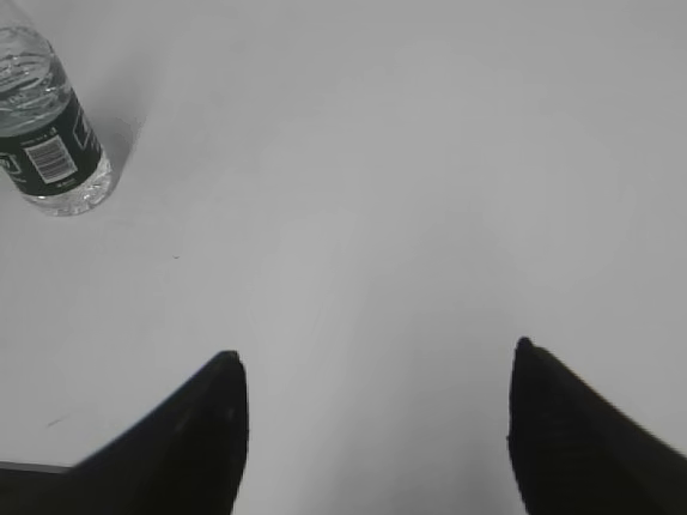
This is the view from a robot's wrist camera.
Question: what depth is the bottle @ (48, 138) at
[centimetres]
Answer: 35.7

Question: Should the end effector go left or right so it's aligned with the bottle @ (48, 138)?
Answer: left

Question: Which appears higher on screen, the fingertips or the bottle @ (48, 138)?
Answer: the bottle @ (48, 138)

